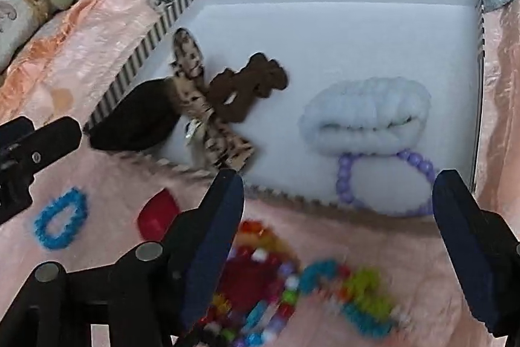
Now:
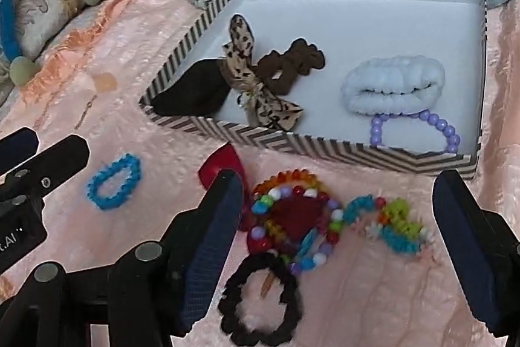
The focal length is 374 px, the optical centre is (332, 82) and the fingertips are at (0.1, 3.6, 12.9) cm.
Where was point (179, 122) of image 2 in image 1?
[122, 154]
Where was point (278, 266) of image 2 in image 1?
[219, 344]
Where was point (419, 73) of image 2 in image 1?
[397, 103]
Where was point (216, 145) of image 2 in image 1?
[160, 183]
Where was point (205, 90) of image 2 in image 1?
[147, 120]
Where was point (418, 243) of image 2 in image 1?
[388, 326]
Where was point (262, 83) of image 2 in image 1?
[212, 110]
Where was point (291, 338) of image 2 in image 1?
out of view
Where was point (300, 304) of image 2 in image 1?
out of view
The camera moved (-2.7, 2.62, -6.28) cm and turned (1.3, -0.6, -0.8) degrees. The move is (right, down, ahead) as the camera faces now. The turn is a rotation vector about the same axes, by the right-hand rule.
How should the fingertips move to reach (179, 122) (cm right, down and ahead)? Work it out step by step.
In image 1: (122, 154)
Lens distortion: too large to triangulate
Estimated depth ≈ 33.6 cm
Right of the camera ≈ -14.7 cm
Down from the camera ≈ 3.8 cm
Offset = (right, down, depth) - fingertips = (-14.7, 3.8, 33.6) - (0.1, 3.6, 12.9) = (-14.8, 0.2, 20.7) cm
Between the fingers? no
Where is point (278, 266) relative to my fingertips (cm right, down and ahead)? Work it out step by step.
In image 1: (219, 344)
Lens distortion: too large to triangulate
Estimated depth ≈ 22.4 cm
Right of the camera ≈ -3.6 cm
Down from the camera ≈ 12.2 cm
Offset = (right, down, depth) - fingertips = (-3.6, 12.2, 22.4) - (0.1, 3.6, 12.9) = (-3.7, 8.6, 9.5) cm
Between the fingers? no
